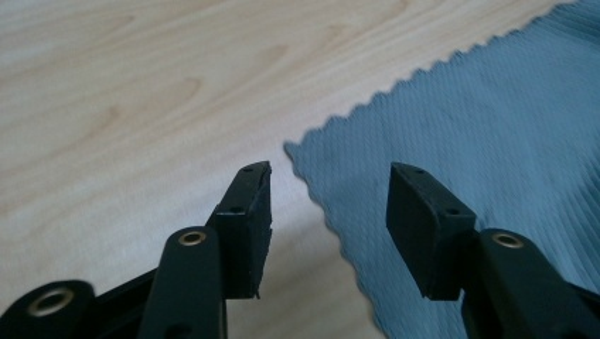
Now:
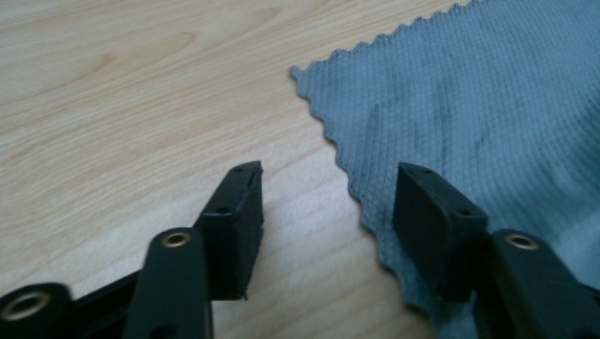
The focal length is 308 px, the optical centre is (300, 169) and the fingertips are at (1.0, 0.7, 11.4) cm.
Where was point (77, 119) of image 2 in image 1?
[91, 186]
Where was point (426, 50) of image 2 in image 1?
[425, 110]
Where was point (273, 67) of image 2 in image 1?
[282, 121]
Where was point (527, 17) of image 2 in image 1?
[528, 67]
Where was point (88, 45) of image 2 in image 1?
[92, 97]
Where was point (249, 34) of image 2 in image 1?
[256, 80]
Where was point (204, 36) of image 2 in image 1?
[210, 82]
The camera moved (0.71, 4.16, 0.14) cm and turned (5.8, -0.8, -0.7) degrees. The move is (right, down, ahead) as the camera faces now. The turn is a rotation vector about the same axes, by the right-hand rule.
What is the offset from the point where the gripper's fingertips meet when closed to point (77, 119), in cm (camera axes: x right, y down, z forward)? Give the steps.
In image 1: (91, 186)
Lens distortion: small
Without the rotation = (91, 186) rotated by (-5.8, 0.8, 0.7) degrees = (95, 215)
Shift in y = 215 - 119 = 96 px
Pixels from centre = 215 - 169 = 46 px
Depth = (focal length * move down - pixels from centre * move ahead) / shift = (308 * 4.16 - 46 * 0.14) / 96 = (1281.28 - 6.44) / 96 = 1274.84 / 96 = 13.3 cm
Right of the camera: about -9.8 cm
Down from the camera: about -2.2 cm
From the fingertips = (right, down, depth) - fingertips = (-9.8, -2.2, 13.3) - (1.0, 0.7, 11.4) = (-10.8, -2.9, 1.9) cm
Between the fingers? no
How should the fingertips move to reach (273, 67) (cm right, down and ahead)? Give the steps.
In image 1: (282, 121)
Lens distortion: small
Without the rotation = (282, 121) rotated by (-5.8, 0.8, 0.7) degrees = (287, 152)
Shift in y = 152 - 67 = 85 px
Pixels from centre = 152 - 169 = -17 px
Depth = (focal length * move down - pixels from centre * move ahead) / shift = (308 * 4.16 - (-17) * 0.14) / 85 = (1281.28 - (-2.38)) / 85 = 1283.66 / 85 = 15.1 cm
Right of the camera = (x - centre x) * depth / focal length = (273 - 300) * 15.1 / 308 = -1.3 cm
Down from the camera = (y - centre y) * depth / focal length = (67 - 169) * 15.1 / 308 = -5.0 cm
From the fingertips = (right, down, depth) - fingertips = (-1.3, -5.0, 15.1) - (1.0, 0.7, 11.4) = (-2.3, -5.7, 3.7) cm
Between the fingers? no
